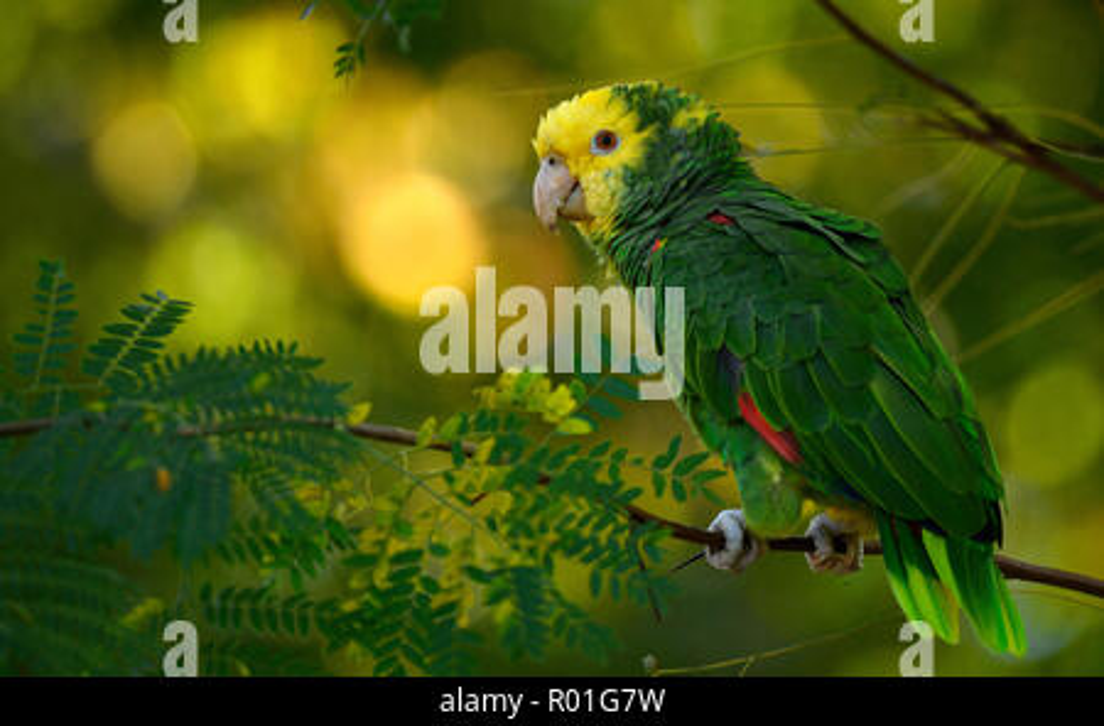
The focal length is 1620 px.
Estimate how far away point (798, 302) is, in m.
0.80
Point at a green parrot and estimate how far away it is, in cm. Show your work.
Position in the image: (788, 354)
Edges: (587, 94), (1024, 648)
Apparent size = sqrt((1024 - 587)^2 + (648 - 94)^2) = 706 px
Actual size: about 35.0 cm
Distance = focal length * actual size / apparent size = 1620 * 35.0 / 706 = 80.3 cm
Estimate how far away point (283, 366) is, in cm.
61.1
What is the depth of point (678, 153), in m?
0.89
